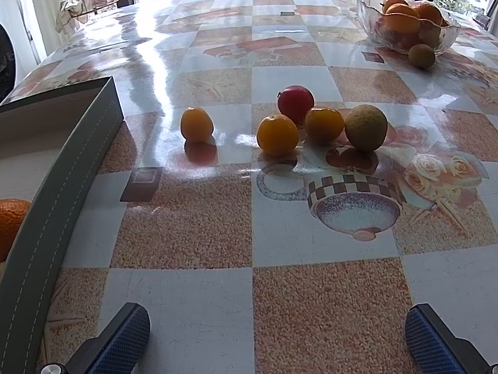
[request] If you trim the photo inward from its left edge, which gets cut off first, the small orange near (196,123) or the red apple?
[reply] the small orange
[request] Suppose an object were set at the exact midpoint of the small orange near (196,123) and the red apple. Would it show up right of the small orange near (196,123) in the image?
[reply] yes
